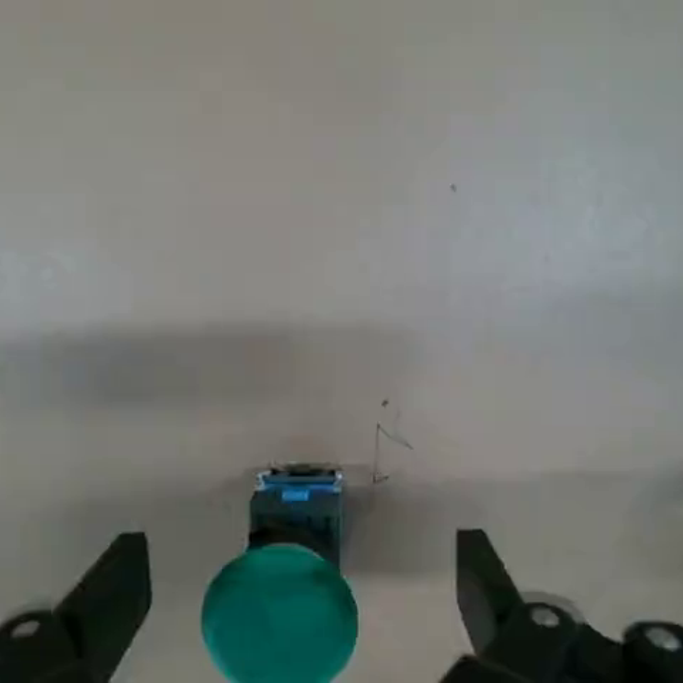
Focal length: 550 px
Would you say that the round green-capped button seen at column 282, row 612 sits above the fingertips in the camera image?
No.

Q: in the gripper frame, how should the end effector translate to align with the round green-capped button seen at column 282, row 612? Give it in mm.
4 millimetres to the left and 4 millimetres down.

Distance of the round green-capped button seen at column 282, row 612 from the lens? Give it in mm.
126 millimetres from the camera.

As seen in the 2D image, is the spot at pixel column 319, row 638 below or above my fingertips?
In the 2D image, the spot at pixel column 319, row 638 is below the fingertips.

